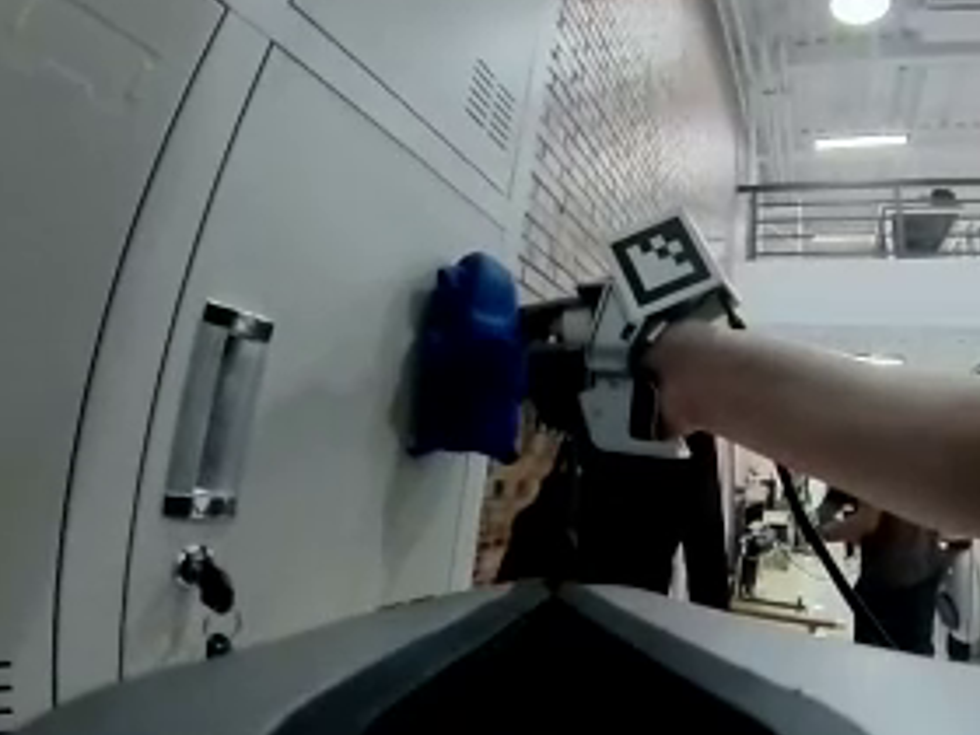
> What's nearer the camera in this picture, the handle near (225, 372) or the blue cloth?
handle
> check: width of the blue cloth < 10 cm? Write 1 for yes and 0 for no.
1
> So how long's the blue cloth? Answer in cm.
14.6
